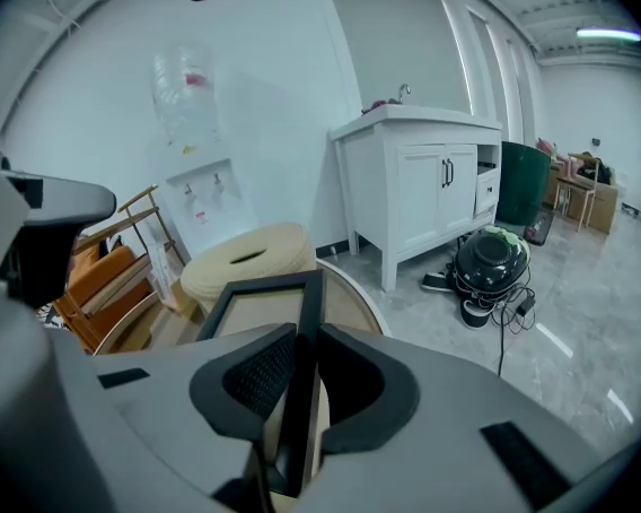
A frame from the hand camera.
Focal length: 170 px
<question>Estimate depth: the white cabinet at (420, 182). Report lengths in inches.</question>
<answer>Depth: 23.8 in.</answer>
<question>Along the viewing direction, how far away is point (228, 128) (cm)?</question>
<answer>Its depth is about 68.6 cm.</answer>
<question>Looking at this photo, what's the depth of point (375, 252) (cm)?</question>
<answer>I'd estimate 112.5 cm.</answer>
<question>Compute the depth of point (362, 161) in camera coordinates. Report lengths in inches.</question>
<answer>The camera is 27.2 in from point (362, 161).</answer>
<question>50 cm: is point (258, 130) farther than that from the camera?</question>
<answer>Yes</answer>
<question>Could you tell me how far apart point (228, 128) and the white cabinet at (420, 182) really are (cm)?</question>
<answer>That's roughly 97.8 cm.</answer>
